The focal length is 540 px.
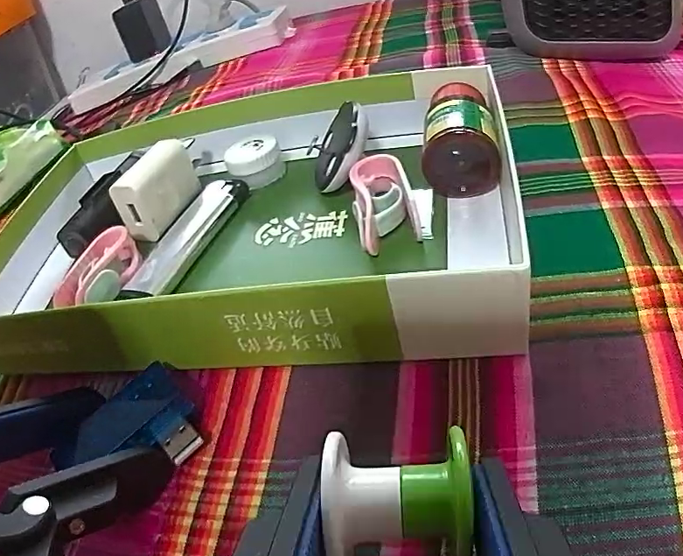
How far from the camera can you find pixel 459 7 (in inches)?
17.94

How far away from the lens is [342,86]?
0.25 metres

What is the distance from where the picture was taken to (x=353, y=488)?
0.10m

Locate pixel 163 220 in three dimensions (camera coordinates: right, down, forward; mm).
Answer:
(-84, -28, 246)

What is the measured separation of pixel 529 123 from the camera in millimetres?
253

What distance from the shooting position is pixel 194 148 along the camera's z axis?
28.4 centimetres

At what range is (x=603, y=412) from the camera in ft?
0.43

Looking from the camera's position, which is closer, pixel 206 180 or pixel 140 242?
pixel 140 242

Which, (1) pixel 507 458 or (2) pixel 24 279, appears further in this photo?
(2) pixel 24 279

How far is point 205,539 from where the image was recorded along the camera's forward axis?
0.14 meters

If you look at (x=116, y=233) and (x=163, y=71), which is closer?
(x=116, y=233)

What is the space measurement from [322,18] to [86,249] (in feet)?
1.35

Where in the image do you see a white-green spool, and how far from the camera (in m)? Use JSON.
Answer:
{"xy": [400, 502], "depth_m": 0.101}

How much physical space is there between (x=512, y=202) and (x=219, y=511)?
5.14 inches

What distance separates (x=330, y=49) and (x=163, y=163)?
0.808 feet

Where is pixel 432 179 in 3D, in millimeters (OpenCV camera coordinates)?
(36, -40, 213)

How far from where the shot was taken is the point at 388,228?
0.666ft

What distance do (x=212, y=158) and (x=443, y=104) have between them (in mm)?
132
